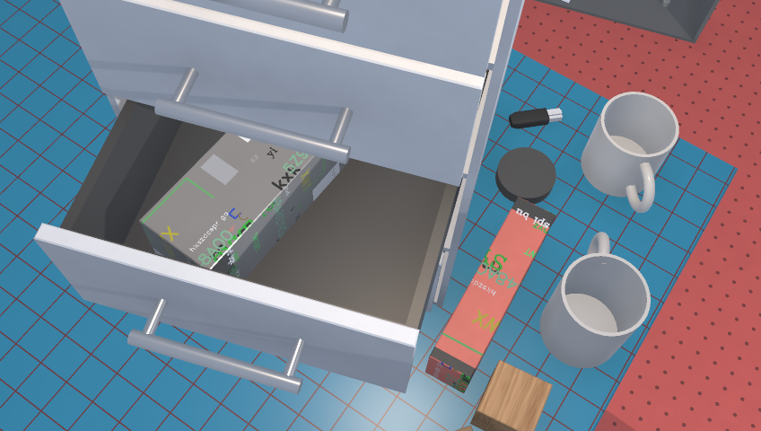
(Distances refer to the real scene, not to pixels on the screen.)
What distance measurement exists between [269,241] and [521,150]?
0.31 meters

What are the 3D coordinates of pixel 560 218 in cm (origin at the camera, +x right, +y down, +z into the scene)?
(17.9, 0.3, 80.9)

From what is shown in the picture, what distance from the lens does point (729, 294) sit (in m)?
1.71

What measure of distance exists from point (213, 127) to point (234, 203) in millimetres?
109

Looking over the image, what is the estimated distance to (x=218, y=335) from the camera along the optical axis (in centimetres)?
60.3

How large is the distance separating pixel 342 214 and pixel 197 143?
140mm

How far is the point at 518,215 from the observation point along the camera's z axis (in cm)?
75.4

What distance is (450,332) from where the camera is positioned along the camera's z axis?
2.299ft

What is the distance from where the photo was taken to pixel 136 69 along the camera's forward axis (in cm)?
52.7

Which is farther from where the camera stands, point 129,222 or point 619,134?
point 619,134

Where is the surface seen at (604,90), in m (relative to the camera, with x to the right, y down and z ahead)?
(0.535, -0.299, 1.946)

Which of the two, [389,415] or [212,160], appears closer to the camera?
[212,160]

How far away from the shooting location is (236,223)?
0.58 m

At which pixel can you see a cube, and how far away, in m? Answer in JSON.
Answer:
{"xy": [511, 400], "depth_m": 0.675}

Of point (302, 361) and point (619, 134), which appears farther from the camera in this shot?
point (619, 134)

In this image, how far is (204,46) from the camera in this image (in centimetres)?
48.2

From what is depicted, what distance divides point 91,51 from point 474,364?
0.39 m

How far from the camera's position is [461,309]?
0.71 m
